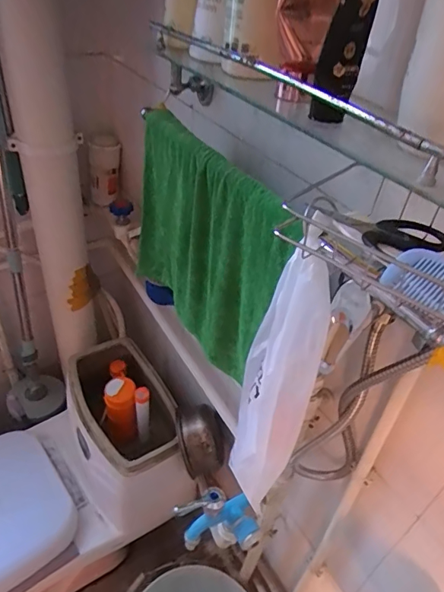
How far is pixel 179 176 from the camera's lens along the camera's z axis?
59.7 cm

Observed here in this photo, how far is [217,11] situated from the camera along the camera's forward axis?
0.47 metres

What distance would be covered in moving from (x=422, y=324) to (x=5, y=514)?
0.97 meters

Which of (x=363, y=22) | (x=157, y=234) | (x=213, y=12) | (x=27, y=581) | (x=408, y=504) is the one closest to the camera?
(x=363, y=22)

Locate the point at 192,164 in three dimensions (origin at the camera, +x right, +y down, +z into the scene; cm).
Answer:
(-3.7, -16.5, 55.2)

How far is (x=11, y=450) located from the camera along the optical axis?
41.64 inches

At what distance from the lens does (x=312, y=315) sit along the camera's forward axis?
34.9 centimetres

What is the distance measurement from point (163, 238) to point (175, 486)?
21.87 inches

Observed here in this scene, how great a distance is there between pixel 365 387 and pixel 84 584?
1.16 meters

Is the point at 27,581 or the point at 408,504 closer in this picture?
the point at 408,504

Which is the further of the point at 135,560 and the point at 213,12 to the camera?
the point at 135,560

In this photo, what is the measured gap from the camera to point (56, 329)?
3.596 feet

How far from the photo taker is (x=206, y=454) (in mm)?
889

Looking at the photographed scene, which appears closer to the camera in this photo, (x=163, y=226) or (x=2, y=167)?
(x=163, y=226)

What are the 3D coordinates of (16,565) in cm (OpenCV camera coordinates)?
(-40.4, 52.9, 86.2)

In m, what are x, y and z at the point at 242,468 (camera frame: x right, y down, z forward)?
(0.020, 0.165, 0.422)

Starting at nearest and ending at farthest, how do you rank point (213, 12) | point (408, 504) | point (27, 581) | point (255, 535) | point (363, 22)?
1. point (363, 22)
2. point (213, 12)
3. point (408, 504)
4. point (255, 535)
5. point (27, 581)

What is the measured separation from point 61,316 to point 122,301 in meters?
0.28

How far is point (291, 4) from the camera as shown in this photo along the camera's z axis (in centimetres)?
37.6

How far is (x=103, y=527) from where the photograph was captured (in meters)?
0.96

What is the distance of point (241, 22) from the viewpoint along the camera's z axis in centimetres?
43.4

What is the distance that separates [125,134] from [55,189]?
8.07 inches

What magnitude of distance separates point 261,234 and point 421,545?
1.445ft
